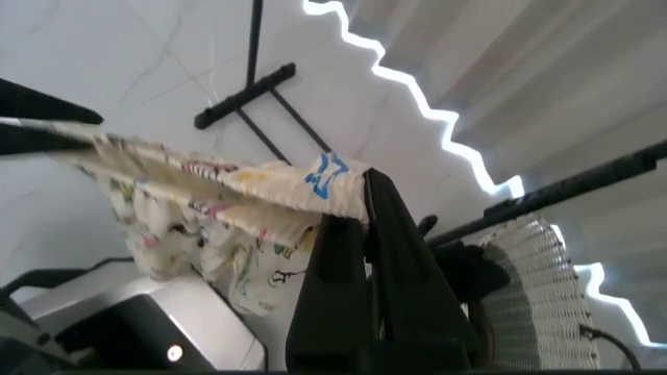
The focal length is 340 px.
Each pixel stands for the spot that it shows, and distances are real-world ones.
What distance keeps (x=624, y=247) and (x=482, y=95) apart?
550 millimetres

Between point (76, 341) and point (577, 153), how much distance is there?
3.784ft

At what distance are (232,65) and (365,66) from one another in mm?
489

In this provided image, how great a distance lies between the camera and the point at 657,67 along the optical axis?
63.9 centimetres

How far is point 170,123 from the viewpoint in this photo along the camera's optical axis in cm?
103.9

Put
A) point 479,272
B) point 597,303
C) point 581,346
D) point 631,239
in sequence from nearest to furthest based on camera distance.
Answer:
point 479,272 → point 581,346 → point 631,239 → point 597,303

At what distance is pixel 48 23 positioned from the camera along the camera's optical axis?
1.03 metres

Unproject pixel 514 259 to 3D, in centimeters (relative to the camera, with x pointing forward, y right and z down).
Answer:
(82.7, 45.9, 18.4)

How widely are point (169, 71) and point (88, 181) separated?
1.420 feet

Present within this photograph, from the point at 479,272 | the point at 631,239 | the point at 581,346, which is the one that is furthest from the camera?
the point at 631,239

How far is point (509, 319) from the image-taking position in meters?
0.85

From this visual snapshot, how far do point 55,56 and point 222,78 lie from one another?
48.5cm

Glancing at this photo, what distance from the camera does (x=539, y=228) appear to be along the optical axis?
2.440ft

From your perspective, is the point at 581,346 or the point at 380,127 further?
the point at 380,127

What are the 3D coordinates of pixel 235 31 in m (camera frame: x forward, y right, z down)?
(1.207, -0.339, -0.556)

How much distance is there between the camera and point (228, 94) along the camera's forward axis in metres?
1.13

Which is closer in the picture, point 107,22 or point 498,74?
point 498,74

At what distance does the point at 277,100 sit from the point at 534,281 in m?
0.93

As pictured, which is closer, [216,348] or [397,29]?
[216,348]

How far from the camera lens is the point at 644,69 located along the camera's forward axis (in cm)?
65.3

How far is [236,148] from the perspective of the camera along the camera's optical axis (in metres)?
1.07

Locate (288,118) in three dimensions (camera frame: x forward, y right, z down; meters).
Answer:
(1.160, -0.141, -0.233)

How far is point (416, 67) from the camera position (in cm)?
109.3
